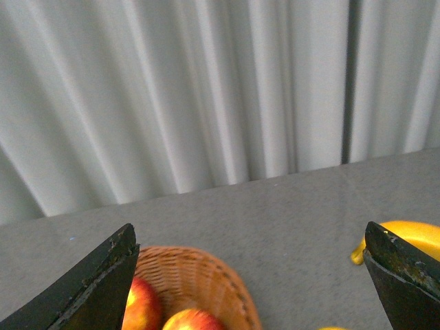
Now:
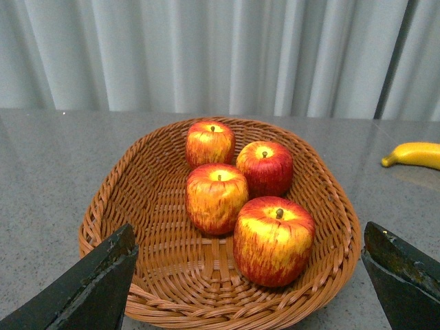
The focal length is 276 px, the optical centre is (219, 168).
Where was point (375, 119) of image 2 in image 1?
[343, 164]
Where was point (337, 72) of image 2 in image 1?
[288, 125]
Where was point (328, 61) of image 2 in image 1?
[273, 118]
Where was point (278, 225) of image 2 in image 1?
out of view
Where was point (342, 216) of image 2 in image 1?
out of view
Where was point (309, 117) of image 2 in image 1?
[268, 179]
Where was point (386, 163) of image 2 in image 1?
[356, 260]
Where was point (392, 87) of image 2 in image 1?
[354, 128]
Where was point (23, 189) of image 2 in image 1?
out of view
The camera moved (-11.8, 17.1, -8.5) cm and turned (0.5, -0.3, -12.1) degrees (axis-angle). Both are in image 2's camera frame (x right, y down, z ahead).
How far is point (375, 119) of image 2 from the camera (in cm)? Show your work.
In image 1: (343, 164)
Lens distortion: small
Without the rotation = (343, 164) rotated by (-0.5, 0.3, 12.1) degrees = (343, 193)
Parallax in y = 193 - 119 = 74 px
Pixels from centre = 193 - 168 = 25 px
Depth = (focal length * move down - pixels from centre * move ahead) / parallax = (276 * 17.1 - 25 * (-8.5)) / 74 = (4719.6 - (-212.5)) / 74 = 4932.1 / 74 = 66.7 cm
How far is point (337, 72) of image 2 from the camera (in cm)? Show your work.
In image 1: (288, 125)
Lens distortion: small
Without the rotation = (288, 125) rotated by (-0.5, 0.3, 12.1) degrees = (297, 143)
Parallax in y = 143 - 72 = 71 px
Pixels from centre = 143 - 168 = -25 px
Depth = (focal length * move down - pixels from centre * move ahead) / parallax = (276 * 17.1 - (-25) * (-8.5)) / 71 = (4719.6 - 212.5) / 71 = 4507.1 / 71 = 63.5 cm
